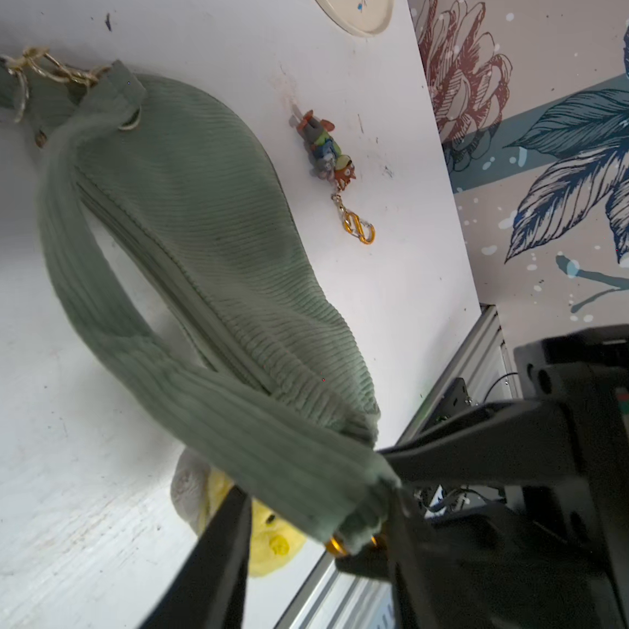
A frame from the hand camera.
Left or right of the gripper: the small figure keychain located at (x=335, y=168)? right
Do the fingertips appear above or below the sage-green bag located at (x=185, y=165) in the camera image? below
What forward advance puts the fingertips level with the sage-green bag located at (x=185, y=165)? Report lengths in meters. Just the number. 0.195
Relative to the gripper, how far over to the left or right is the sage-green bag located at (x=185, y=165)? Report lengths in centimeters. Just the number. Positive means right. -9.2
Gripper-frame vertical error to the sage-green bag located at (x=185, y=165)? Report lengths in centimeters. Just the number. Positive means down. -4.8
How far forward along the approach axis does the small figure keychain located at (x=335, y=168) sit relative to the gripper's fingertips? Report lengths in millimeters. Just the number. 328
